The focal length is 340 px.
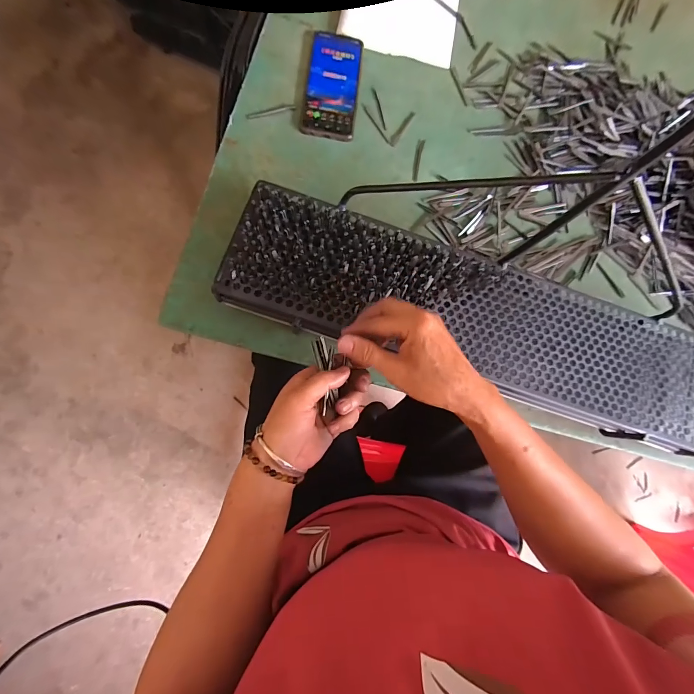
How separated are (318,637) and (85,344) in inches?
41.93

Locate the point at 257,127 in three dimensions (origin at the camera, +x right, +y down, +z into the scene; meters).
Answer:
(-0.125, -0.309, 0.480)

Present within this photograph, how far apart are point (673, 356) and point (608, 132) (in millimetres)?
354

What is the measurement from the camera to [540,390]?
1.279ft

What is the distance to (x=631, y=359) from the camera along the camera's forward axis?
41.3 centimetres

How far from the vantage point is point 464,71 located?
53.0 centimetres

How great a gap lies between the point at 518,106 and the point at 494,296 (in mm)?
345

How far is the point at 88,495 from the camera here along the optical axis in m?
0.935

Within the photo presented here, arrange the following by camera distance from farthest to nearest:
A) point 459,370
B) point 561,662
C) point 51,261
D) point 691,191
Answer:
point 51,261
point 691,191
point 459,370
point 561,662

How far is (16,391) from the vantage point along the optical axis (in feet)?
3.021

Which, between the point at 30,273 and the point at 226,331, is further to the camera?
the point at 30,273

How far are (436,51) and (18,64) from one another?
131.1cm

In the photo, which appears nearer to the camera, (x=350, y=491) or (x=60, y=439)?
(x=350, y=491)

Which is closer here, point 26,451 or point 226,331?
point 226,331

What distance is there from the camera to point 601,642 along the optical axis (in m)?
0.193

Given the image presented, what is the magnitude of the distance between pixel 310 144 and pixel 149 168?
0.860 metres

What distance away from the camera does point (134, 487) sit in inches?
37.73

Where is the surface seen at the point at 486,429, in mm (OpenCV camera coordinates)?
(114, 67, 278)

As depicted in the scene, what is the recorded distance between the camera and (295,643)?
0.222 m

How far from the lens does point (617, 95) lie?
1.753ft

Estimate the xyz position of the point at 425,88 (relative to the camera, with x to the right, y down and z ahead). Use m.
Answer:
(0.118, -0.390, 0.516)

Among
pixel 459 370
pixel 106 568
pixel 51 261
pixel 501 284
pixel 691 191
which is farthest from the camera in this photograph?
pixel 51 261

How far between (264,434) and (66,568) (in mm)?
1046
